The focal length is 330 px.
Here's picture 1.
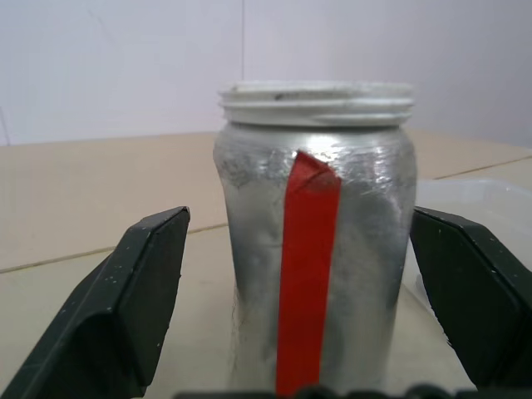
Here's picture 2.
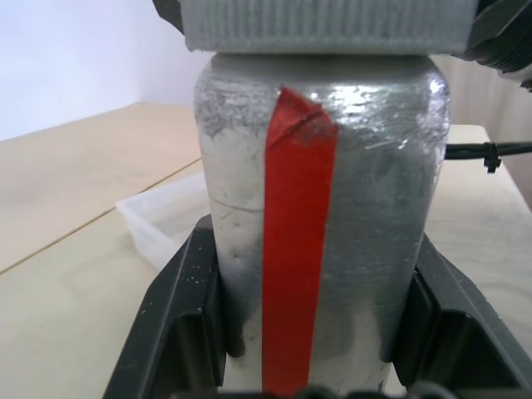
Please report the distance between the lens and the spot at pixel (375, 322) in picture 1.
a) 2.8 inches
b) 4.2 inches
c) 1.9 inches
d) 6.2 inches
a
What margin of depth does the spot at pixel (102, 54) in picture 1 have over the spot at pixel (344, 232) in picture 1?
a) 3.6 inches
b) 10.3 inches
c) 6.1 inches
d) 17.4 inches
d
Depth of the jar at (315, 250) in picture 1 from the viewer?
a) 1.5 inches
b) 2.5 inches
b
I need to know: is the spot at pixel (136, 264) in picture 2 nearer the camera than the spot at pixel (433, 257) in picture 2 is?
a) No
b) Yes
a
